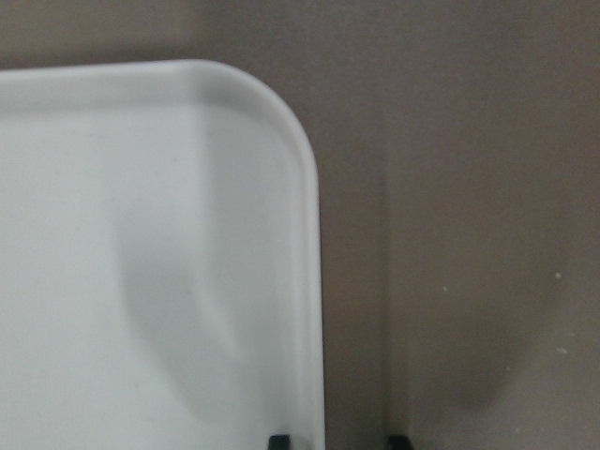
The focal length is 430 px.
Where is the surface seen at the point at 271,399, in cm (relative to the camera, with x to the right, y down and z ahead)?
(-1.0, 6.1, 14.9)

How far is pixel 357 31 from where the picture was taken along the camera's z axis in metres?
0.126

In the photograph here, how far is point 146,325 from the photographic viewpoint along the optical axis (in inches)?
5.78

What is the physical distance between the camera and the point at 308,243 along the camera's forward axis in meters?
0.137

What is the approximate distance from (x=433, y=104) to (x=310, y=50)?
40 millimetres

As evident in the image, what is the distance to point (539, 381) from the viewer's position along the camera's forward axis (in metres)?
0.141

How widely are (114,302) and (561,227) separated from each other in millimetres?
144

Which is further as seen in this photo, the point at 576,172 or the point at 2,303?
the point at 2,303

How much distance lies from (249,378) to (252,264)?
0.040 m

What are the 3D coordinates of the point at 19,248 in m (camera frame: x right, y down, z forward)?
(-0.094, 0.008, 0.145)

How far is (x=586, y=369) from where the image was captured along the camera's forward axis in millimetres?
139

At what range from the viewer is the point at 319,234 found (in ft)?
0.453

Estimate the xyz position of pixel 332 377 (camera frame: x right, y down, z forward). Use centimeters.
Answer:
(1.1, 5.2, 14.7)

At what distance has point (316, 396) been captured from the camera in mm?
146

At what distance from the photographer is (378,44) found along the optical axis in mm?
126

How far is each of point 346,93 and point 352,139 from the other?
0.014m

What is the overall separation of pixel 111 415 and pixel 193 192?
0.087 metres

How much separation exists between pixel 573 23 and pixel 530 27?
1.2 centimetres

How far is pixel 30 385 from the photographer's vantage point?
6.03 inches

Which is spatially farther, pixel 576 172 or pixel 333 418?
pixel 333 418
